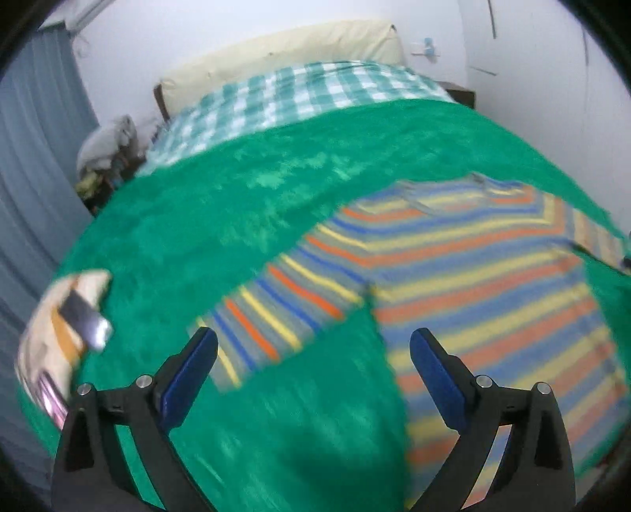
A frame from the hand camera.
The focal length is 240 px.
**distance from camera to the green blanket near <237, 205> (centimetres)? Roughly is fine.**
50

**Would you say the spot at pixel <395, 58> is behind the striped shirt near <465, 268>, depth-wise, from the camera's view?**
yes

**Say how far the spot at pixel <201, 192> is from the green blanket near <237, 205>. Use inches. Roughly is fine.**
7

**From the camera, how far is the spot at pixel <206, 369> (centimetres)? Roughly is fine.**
9

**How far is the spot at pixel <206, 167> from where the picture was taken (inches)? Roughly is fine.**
29

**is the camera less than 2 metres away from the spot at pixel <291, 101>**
yes

